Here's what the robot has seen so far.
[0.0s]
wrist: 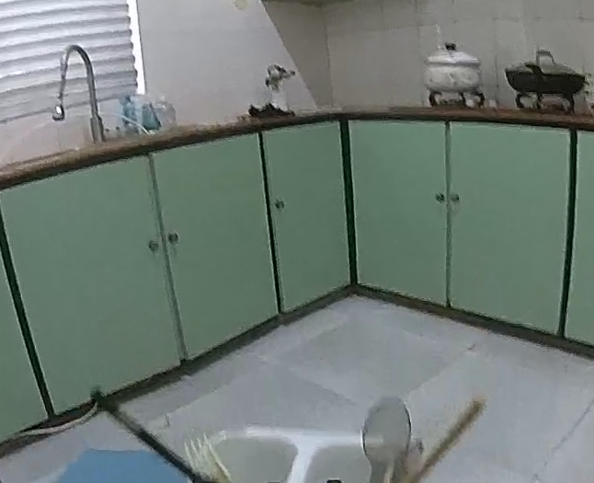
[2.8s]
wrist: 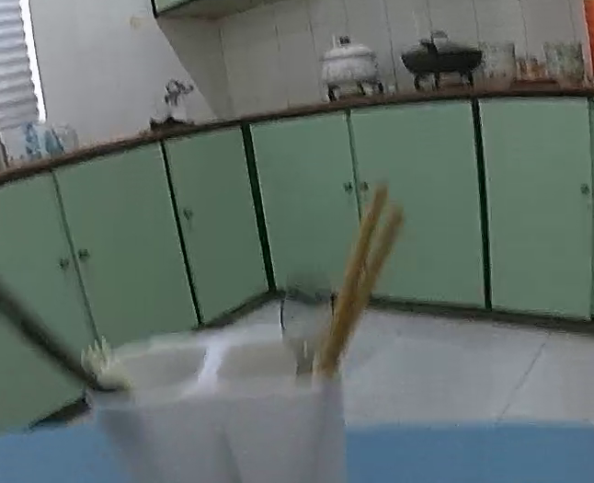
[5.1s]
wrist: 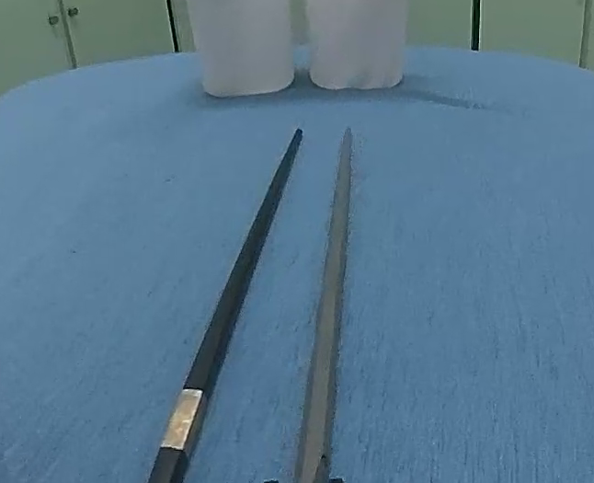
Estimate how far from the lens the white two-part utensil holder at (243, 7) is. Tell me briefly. Roughly 0.34 meters.
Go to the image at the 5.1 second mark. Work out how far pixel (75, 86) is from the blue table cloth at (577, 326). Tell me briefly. Somewhere around 0.46 meters.
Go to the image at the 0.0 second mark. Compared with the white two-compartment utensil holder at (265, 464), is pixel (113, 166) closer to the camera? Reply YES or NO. NO.
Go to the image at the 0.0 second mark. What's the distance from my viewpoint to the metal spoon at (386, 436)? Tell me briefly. About 0.36 meters from the camera.
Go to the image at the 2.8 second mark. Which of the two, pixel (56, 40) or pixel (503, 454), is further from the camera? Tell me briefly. Pixel (56, 40) is the farther one.
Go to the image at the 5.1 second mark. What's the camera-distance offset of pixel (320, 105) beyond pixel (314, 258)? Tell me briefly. 0.15 meters.
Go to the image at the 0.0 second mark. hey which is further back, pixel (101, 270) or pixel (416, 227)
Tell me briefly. Pixel (416, 227) is more distant.
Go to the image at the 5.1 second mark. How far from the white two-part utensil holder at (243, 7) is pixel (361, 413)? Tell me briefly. I'd say 0.29 meters.
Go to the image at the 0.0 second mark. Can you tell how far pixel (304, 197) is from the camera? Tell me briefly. Roughly 2.12 meters from the viewpoint.
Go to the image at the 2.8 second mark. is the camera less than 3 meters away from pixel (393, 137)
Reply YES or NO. YES.
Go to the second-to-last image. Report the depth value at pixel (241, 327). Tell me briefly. About 2.09 meters from the camera.
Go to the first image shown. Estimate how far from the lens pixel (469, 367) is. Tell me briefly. About 1.69 meters.
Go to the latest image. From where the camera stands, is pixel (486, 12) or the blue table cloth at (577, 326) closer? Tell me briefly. The blue table cloth at (577, 326), I think.
